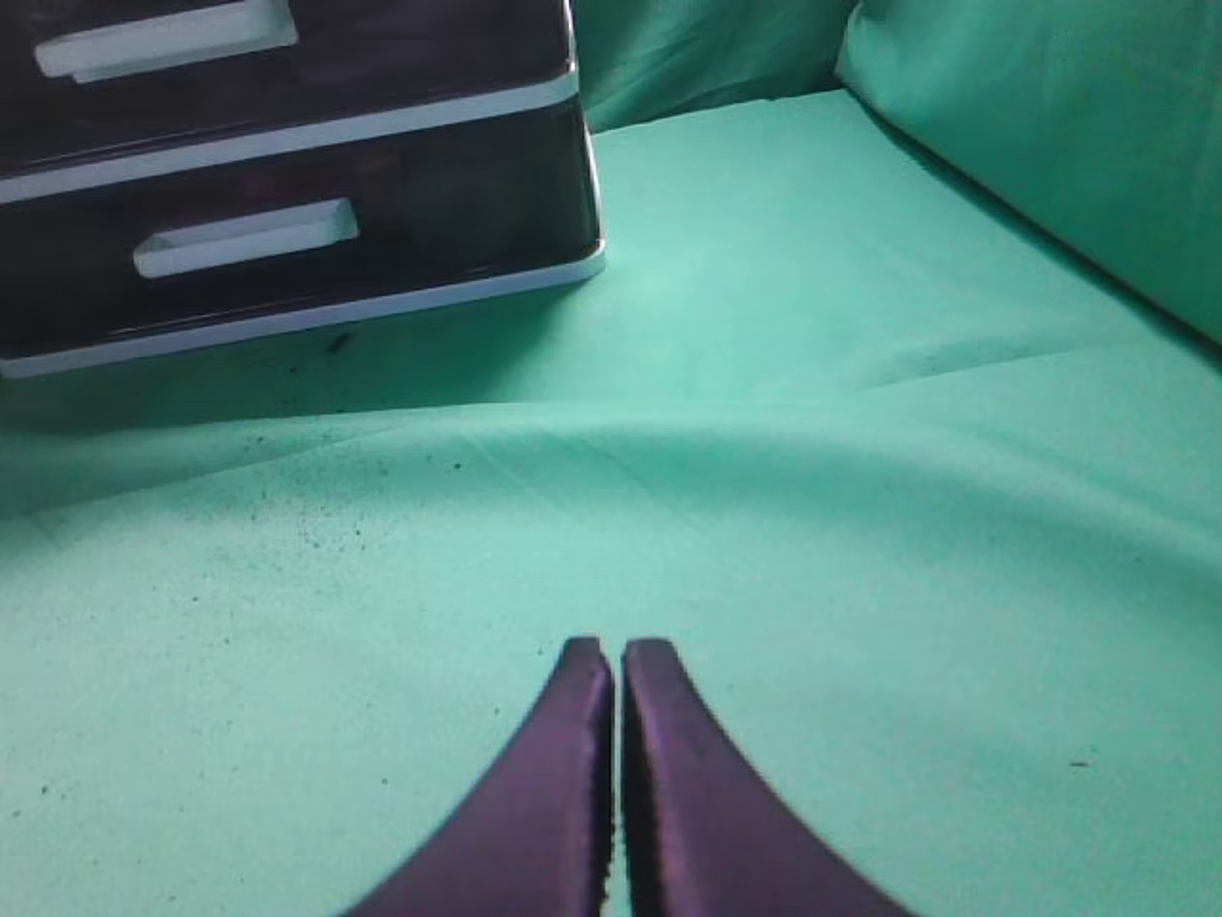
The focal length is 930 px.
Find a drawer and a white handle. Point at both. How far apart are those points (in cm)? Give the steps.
Drawer: pixel (478, 209), depth ≈ 47.7 cm
White handle: pixel (308, 228), depth ≈ 45.4 cm
Offset across the image ≈ 8.0 cm
Depth offset = 47.7 − 45.4 = 2.3 cm
Total distance = √(offset across the image² + depth offset²) = √(8.0² + 2.3²) = 8.3 cm
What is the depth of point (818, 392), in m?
0.396
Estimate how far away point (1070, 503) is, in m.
0.324
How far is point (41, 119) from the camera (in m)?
0.429
